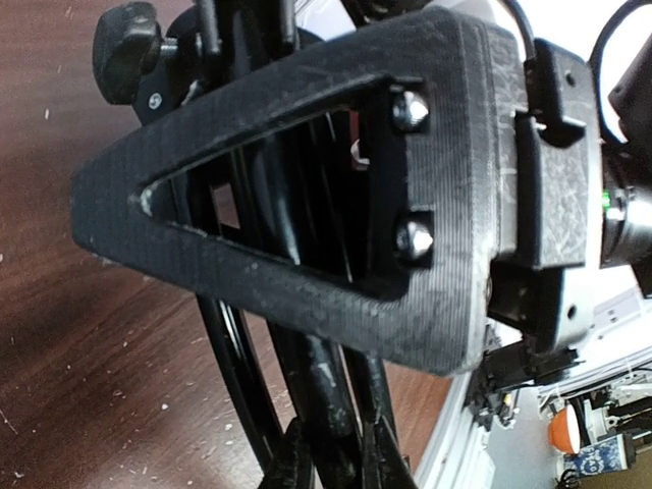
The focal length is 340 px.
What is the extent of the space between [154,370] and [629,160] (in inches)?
9.67

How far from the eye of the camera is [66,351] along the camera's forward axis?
0.442 feet

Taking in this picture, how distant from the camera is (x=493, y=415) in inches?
16.25

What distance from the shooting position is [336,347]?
0.08 meters

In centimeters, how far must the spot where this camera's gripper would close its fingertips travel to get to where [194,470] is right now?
12.2

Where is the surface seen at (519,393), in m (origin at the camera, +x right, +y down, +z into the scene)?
(0.337, 0.256, 0.535)

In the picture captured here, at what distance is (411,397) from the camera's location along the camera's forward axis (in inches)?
12.55

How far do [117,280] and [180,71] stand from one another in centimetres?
14.8

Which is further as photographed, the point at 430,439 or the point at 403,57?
the point at 430,439

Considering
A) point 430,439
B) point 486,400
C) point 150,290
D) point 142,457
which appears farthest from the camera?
point 486,400

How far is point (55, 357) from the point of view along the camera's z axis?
129mm

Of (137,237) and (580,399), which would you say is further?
(580,399)

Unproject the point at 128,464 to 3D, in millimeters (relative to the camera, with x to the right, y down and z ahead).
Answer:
(-107, 108, 132)

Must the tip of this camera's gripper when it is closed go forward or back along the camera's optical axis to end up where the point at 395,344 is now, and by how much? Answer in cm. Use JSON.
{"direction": "back", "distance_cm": 3.9}

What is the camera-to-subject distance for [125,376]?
15.4 centimetres

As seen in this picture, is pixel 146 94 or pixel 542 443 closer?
pixel 146 94

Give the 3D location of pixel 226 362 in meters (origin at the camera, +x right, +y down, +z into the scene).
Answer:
(-0.033, 0.033, 0.098)

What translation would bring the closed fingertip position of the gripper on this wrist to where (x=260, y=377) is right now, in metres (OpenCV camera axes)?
(-0.025, -0.014, 0.007)

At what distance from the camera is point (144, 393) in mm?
157

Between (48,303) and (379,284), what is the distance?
17.9 cm

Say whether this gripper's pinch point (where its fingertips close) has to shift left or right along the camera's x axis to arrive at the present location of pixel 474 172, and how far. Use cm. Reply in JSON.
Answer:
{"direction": "right", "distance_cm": 2.0}

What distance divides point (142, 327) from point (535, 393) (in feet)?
2.39

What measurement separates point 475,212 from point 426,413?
33.4 cm

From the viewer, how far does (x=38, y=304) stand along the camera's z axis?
132 mm

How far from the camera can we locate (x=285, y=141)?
0.07 metres

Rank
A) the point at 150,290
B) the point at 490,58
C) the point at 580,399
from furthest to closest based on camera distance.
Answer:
the point at 580,399
the point at 150,290
the point at 490,58

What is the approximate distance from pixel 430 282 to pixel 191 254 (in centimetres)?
4.0
